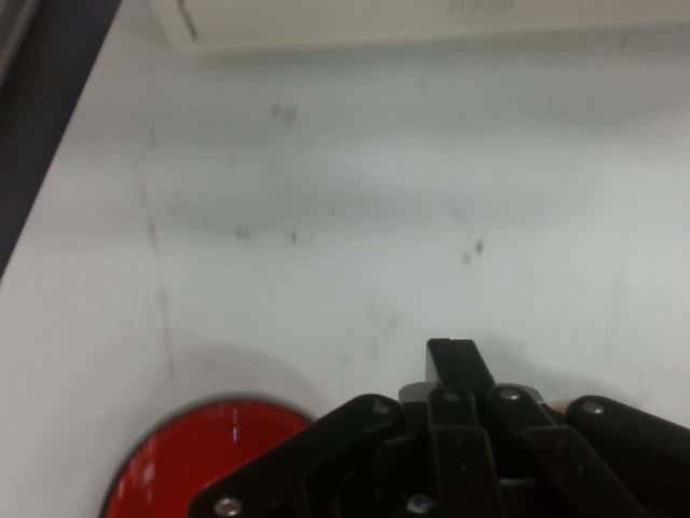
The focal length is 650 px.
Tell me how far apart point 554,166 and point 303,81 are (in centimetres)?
19.0

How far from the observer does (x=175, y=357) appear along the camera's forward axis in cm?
43.5

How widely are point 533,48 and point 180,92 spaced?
0.260 metres

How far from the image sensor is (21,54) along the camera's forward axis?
1.972 ft

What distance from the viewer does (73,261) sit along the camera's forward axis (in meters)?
0.457

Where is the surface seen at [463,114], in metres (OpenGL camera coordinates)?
(0.084, 0.103, -0.468)

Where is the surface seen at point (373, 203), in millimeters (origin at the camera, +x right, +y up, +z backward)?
(19, 38, -455)

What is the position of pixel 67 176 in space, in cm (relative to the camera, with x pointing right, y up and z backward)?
(-20.1, 5.9, -47.5)

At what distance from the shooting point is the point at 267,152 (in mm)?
469

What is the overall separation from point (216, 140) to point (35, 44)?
0.251 m

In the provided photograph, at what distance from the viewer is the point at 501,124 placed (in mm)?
464

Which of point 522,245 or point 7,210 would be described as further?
point 7,210

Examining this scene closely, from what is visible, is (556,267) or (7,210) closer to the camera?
(556,267)

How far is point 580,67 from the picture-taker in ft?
1.548

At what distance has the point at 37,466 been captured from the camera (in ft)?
1.388

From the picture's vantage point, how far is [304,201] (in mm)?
458

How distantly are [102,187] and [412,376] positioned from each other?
0.840 ft

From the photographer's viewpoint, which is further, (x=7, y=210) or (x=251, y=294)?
(x=7, y=210)

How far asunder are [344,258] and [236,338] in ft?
0.296

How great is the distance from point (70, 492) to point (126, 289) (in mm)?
133

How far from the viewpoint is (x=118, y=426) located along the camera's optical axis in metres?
0.426
